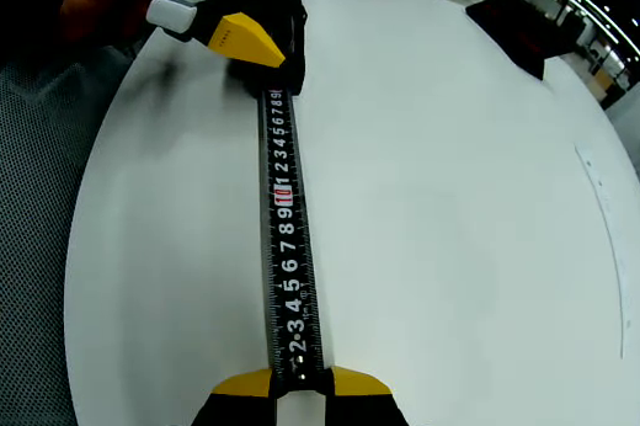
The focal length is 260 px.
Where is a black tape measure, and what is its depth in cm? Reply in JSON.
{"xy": [292, 307], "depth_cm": 11.5}
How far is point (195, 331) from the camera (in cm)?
13.2
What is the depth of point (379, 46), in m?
0.206
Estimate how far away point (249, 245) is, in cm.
14.6
